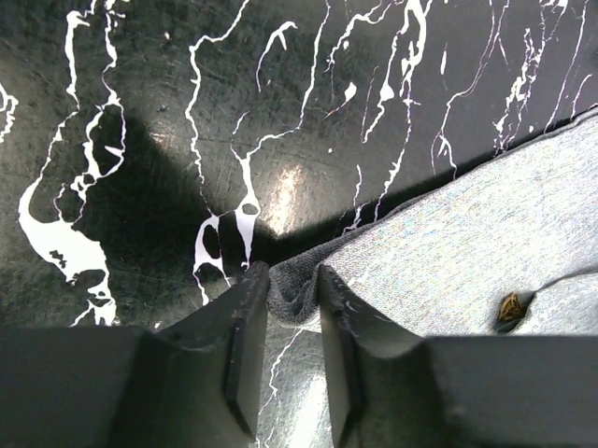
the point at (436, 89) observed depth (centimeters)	18.0
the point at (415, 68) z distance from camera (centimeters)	16.9
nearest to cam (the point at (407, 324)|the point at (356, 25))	point at (356, 25)
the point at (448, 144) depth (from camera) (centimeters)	19.8
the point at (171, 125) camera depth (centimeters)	12.1
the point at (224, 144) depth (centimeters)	13.2
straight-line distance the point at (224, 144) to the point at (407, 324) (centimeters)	15.7
